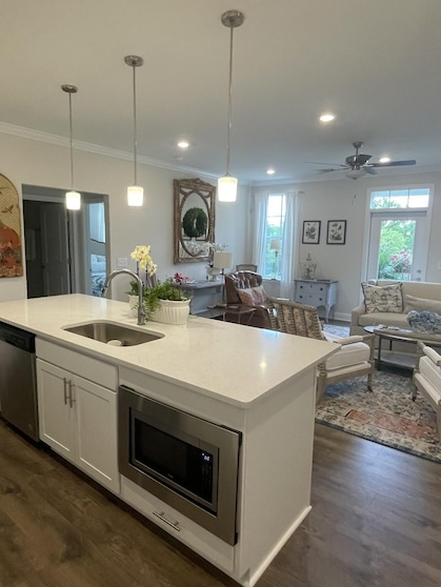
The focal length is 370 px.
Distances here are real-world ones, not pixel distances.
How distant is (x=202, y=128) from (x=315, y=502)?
12.4 feet

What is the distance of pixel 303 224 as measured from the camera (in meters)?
7.55

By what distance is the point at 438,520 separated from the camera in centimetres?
215

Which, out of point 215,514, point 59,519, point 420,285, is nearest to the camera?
point 215,514

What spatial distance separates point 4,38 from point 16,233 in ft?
7.87

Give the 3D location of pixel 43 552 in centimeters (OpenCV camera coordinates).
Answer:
(-88, 128, 182)

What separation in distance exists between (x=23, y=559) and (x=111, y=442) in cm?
64

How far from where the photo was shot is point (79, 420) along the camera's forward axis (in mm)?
2251

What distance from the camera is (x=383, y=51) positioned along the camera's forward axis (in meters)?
2.50

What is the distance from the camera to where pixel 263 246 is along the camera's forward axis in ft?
26.7

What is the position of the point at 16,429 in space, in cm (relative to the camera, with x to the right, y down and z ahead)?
(-164, 109, 293)

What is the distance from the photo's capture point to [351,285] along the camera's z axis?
715 centimetres

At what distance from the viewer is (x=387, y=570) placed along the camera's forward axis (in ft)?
5.97

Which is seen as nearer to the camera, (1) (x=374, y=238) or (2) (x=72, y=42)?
(2) (x=72, y=42)

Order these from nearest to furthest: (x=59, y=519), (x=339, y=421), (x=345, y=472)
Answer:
(x=59, y=519) < (x=345, y=472) < (x=339, y=421)

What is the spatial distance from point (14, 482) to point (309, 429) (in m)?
1.86

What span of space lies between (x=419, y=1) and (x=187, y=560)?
3.05 metres

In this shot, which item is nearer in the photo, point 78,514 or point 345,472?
point 78,514

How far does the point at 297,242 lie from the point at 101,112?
4.89 metres

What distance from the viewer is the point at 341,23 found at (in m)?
2.18

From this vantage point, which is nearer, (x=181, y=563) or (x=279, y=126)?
(x=181, y=563)

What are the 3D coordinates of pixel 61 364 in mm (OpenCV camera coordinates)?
(-1011, 449, 2328)

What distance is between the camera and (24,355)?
2594mm
